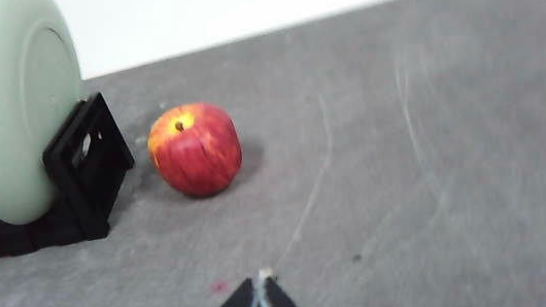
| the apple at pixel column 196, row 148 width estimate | 0.068m |
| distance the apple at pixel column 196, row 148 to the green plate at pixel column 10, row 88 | 0.126m |
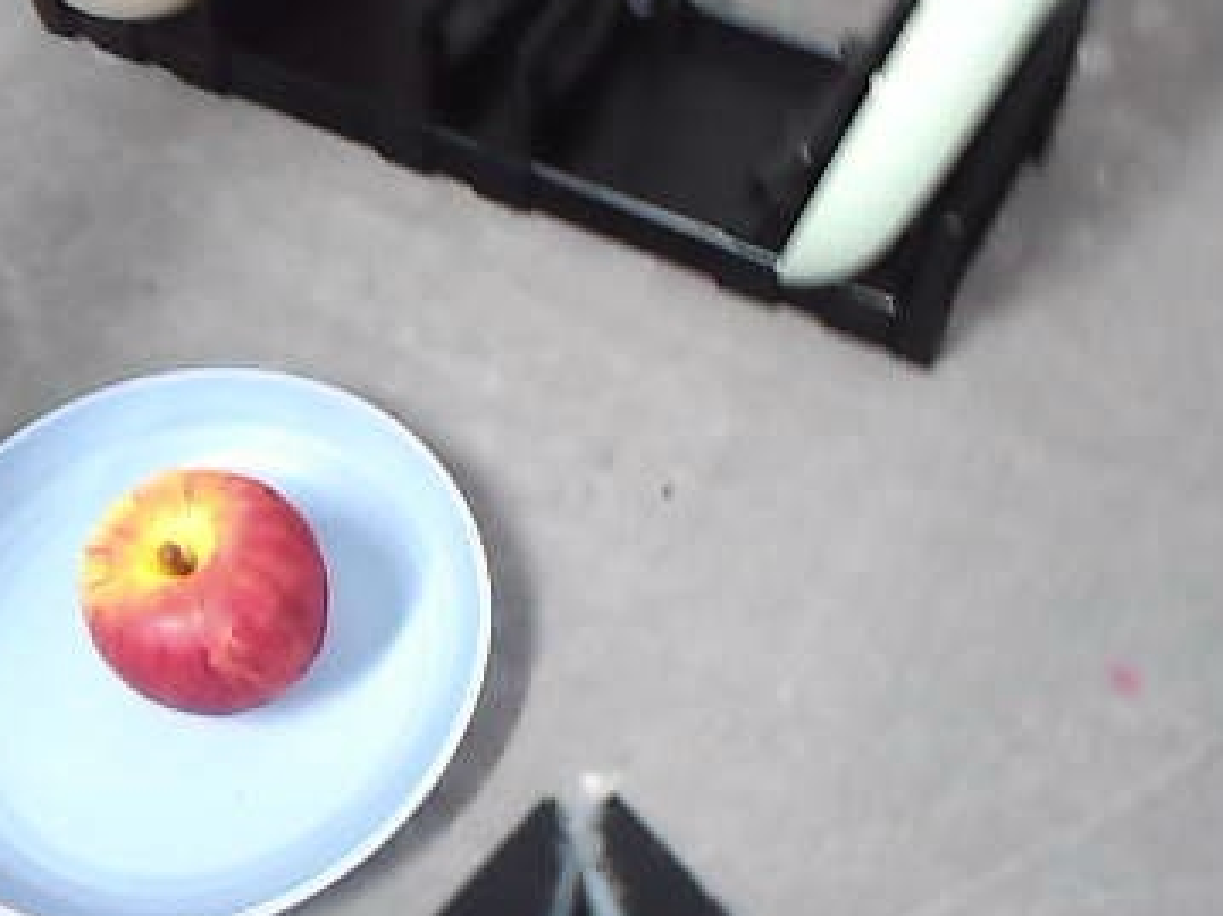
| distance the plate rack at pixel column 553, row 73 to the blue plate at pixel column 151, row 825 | 0.299m |
